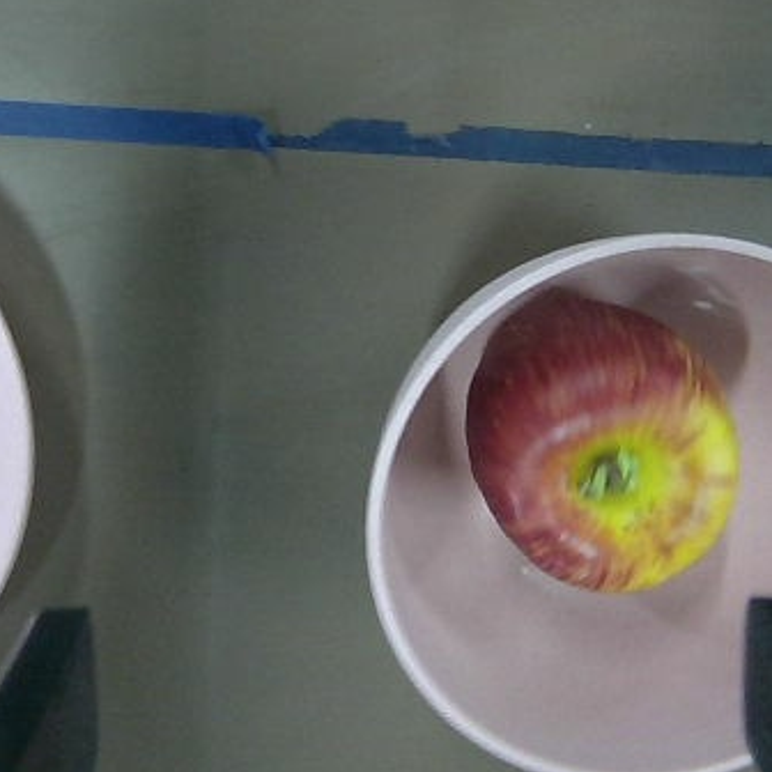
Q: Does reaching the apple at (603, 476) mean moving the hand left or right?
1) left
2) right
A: 2
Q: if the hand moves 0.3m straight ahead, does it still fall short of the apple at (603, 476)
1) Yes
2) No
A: 2
